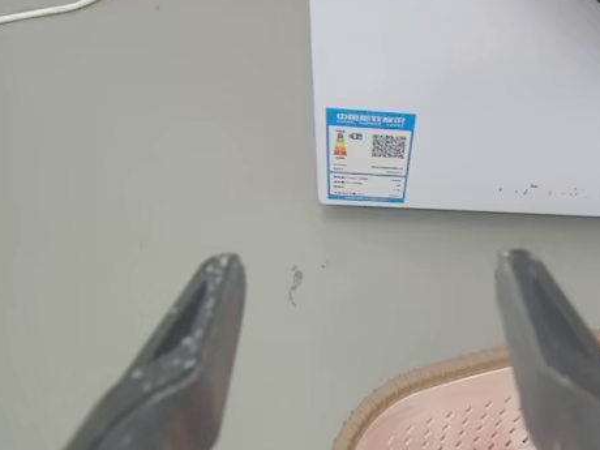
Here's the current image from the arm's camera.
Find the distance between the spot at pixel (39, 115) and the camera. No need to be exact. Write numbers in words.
seventy-five centimetres

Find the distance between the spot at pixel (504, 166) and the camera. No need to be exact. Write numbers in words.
fifty-two centimetres

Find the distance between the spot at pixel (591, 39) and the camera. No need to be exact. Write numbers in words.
forty centimetres

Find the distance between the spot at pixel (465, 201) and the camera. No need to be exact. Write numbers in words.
fifty-seven centimetres

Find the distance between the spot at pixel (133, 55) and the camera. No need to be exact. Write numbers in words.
eighty-one centimetres

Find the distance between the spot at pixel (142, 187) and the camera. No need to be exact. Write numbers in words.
sixty-seven centimetres

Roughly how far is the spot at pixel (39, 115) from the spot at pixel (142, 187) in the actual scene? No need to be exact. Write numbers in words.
eighteen centimetres

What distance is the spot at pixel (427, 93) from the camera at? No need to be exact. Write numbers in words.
forty-six centimetres

